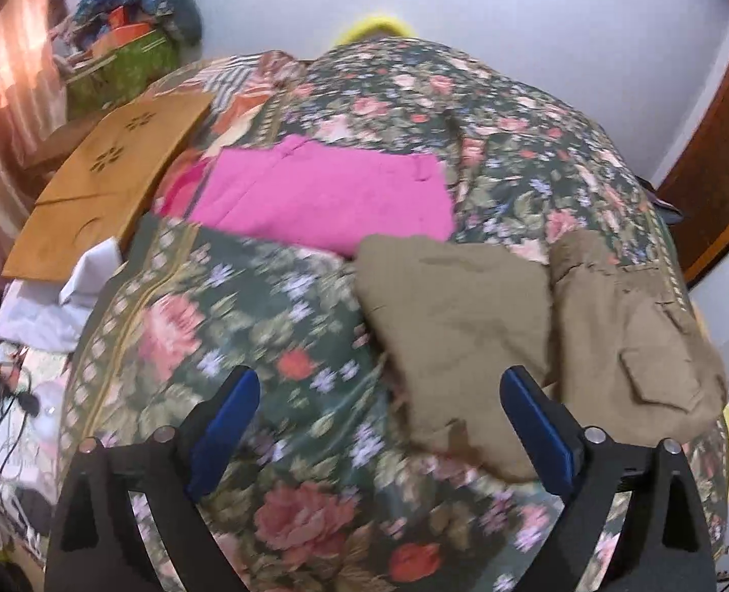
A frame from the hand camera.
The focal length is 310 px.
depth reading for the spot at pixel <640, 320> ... 158 millimetres
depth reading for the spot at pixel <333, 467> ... 176 millimetres
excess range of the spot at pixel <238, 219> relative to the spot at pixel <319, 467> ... 85 millimetres
